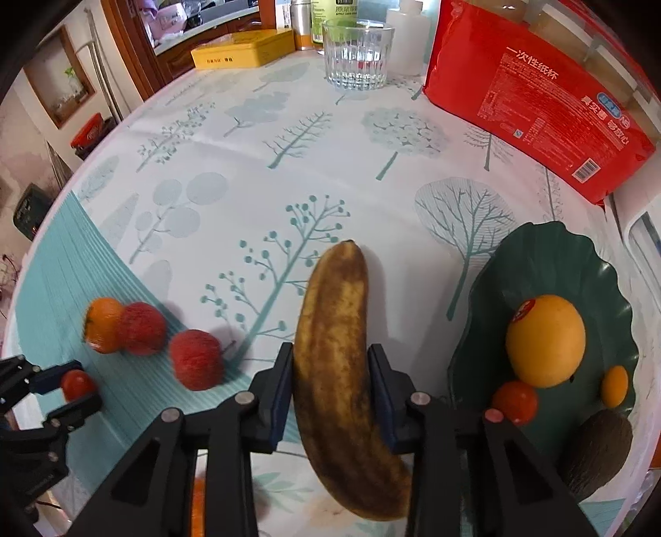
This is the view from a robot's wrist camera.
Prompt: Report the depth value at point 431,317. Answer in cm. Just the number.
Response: 14.1

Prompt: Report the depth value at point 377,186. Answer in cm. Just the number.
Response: 17.5

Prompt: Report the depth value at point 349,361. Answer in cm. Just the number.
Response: 10.2

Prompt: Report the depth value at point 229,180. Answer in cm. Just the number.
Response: 18.0

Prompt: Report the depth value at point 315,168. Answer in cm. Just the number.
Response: 18.1

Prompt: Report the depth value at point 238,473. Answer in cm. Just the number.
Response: 4.8

